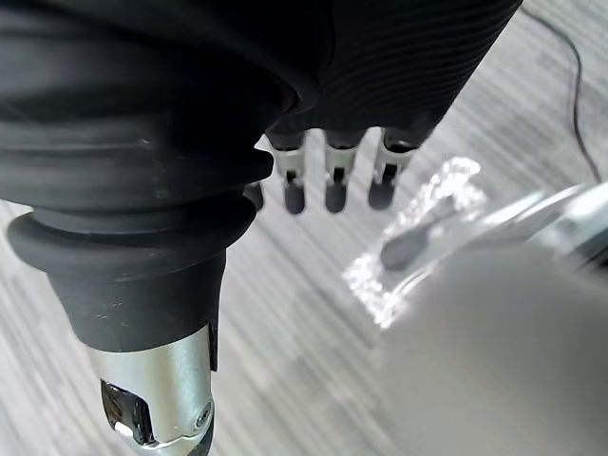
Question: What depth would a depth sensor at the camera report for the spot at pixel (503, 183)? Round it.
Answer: 20 in or so.

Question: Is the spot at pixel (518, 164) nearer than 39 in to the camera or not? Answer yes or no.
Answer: yes

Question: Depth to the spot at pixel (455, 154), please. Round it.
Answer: About 21 in from the camera.

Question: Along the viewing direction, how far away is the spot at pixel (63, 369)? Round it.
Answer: It's 33 in away.

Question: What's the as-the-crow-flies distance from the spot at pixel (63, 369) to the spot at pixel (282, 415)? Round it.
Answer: About 27 in, straight-line.

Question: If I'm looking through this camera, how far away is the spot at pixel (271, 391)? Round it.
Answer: 24 in.

